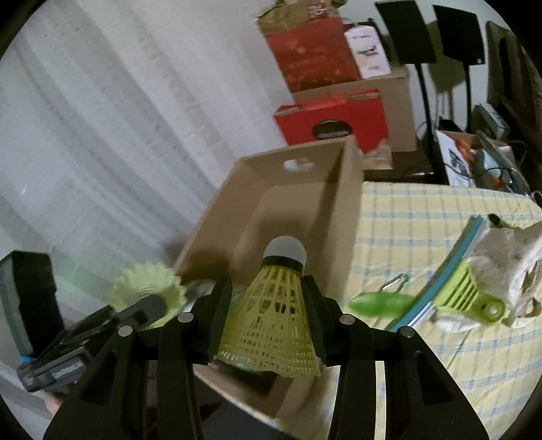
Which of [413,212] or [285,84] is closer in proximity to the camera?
[413,212]

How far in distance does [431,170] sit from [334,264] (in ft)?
1.731

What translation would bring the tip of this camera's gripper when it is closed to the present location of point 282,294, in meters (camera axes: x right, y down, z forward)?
(0.007, 0.000, -0.028)

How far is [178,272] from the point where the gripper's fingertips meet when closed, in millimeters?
200

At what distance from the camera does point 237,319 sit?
9.3 cm

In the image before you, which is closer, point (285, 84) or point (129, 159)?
point (129, 159)

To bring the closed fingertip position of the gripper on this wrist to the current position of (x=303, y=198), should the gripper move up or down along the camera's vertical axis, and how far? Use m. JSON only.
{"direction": "up", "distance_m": 0.081}

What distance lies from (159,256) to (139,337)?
0.388m

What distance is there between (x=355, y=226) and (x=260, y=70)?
49.2 centimetres

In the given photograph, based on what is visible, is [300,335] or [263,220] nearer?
[300,335]

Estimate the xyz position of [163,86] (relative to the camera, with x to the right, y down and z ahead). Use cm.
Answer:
(-20.3, -27.0, 30.3)

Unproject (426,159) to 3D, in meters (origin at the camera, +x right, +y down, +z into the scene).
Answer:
(0.494, -0.198, 0.477)

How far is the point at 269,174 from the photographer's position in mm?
397

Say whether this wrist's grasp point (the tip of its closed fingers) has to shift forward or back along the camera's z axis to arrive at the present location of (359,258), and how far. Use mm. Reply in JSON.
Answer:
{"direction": "forward", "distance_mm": 145}

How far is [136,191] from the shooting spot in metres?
0.323

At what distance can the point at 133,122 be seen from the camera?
0.893 ft

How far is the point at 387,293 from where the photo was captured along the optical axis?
8.52 inches

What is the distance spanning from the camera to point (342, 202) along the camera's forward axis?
217 millimetres

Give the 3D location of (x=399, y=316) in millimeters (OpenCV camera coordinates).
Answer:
(154, 108, 187)

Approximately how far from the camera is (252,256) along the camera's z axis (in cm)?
34.4

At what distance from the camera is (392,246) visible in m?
0.260

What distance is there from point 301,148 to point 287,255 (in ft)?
0.831

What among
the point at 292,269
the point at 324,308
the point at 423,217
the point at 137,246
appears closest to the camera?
the point at 324,308

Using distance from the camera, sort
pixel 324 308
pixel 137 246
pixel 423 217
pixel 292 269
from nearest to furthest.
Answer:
pixel 324 308
pixel 292 269
pixel 423 217
pixel 137 246

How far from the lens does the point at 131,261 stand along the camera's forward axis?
355mm

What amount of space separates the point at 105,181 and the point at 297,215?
346 mm

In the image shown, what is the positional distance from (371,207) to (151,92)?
0.446 m
